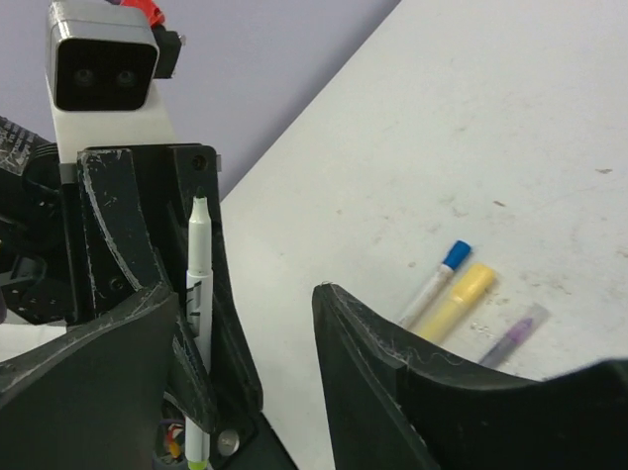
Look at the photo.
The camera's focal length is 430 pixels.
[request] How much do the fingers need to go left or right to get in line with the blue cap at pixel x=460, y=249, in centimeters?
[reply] Right by 21.8 centimeters
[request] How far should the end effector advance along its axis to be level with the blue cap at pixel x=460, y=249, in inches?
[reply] ~7.5 inches
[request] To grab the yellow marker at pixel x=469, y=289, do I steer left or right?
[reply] Right
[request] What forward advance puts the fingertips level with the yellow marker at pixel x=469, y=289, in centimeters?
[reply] ~14.4 centimeters
